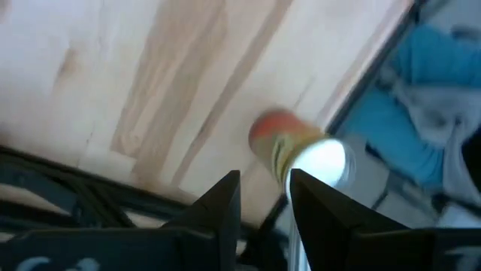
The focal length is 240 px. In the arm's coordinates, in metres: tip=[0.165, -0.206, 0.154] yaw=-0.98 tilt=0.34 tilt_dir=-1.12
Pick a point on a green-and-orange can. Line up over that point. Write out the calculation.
Green-and-orange can: pixel (291, 145)
Going straight down, the gripper lands at: (201, 98)
Gap right in the image ≈ 0.061 m
Gap up in the image ≈ -0.028 m
Image right, in the arm's axes = (cos(yaw), sin(yaw)) = (cos(-0.98), sin(-0.98)) = (0.557, -0.830)
Image up, in the arm's axes = (-sin(yaw), cos(yaw)) = (0.830, 0.557)
Move = gap right × image right + gap up × image up = 0.061 × (0.557, -0.830) + (-0.028) × (0.830, 0.557) = (0.011, -0.066) m
New position = tip + move = (0.165, -0.206) + (0.011, -0.066) = (0.176, -0.272) m
Length of the move = √(0.011² + (-0.066)²) = 0.067 m
Already lined up (within 0.02 m)? 0.067 ≥ 0.02, so no
